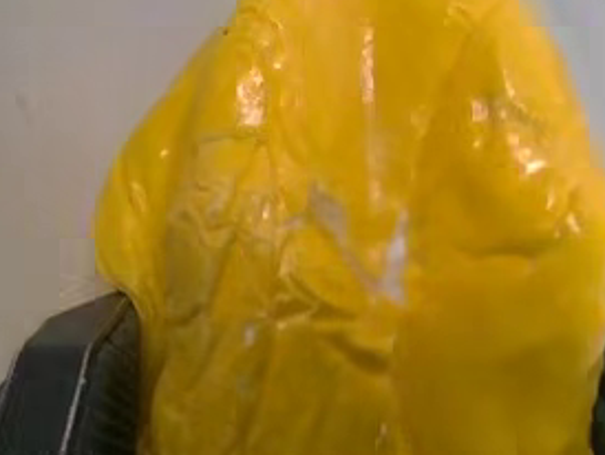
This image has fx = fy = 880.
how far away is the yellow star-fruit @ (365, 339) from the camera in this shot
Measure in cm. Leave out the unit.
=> 7.1
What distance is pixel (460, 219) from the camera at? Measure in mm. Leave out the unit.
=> 74
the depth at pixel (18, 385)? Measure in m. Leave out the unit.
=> 0.069
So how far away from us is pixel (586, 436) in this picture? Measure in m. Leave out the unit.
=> 0.070
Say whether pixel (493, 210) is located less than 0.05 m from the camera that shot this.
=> no
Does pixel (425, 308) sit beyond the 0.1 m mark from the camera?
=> no
